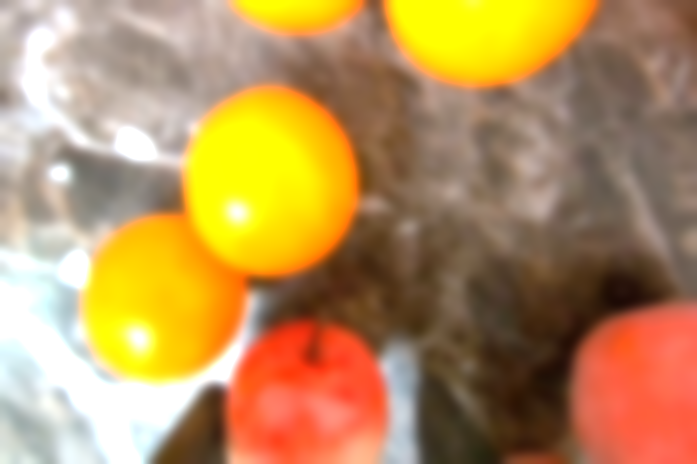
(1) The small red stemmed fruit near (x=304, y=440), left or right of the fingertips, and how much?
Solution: Left 0.004 m.
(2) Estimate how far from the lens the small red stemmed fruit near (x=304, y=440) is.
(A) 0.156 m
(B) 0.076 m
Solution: B
